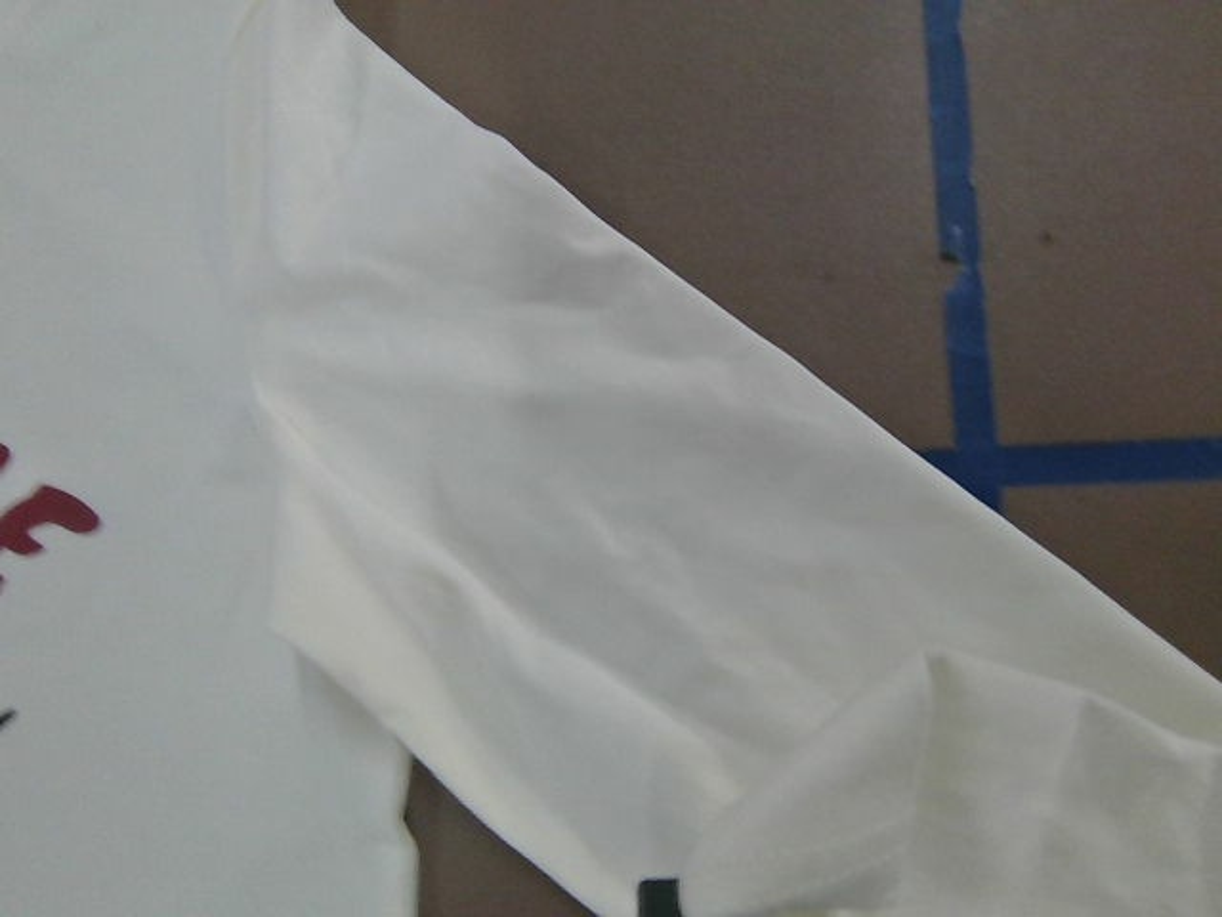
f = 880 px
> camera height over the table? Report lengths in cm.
23.8 cm.
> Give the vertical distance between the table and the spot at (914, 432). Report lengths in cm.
0.0 cm.
